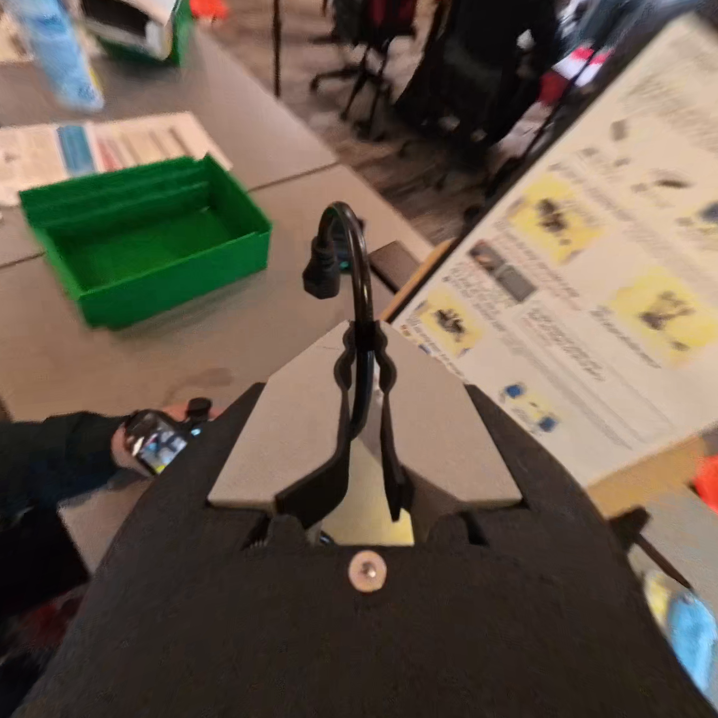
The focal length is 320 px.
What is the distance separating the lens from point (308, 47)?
264.3 centimetres

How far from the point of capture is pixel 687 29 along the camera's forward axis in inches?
9.82

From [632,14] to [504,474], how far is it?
2040mm

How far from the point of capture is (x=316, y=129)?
2.121m

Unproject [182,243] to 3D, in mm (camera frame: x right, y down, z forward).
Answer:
(-320, -212, 589)

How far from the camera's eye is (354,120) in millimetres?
2268

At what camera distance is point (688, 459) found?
0.288m

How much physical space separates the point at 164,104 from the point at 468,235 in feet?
2.824

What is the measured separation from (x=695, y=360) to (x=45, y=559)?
0.819m

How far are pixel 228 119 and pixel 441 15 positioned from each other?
2126 mm

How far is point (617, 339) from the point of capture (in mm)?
297

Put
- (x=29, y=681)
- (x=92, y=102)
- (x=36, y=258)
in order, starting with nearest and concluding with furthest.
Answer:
(x=29, y=681)
(x=36, y=258)
(x=92, y=102)

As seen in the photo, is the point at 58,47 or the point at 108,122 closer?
the point at 58,47

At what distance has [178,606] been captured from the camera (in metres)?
0.047

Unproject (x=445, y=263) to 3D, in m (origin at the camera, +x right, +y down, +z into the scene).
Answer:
(0.102, -0.111, 0.363)

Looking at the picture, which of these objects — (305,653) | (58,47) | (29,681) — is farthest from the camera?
(58,47)

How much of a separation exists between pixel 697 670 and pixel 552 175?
66.8cm

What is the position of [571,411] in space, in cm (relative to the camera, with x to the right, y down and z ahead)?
(22.4, 5.5, 32.8)

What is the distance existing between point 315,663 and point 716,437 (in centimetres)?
245.2

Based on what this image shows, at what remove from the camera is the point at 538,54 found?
160.4 centimetres

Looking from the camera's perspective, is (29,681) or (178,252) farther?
(178,252)

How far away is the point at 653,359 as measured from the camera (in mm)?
287

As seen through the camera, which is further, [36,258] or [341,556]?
[36,258]
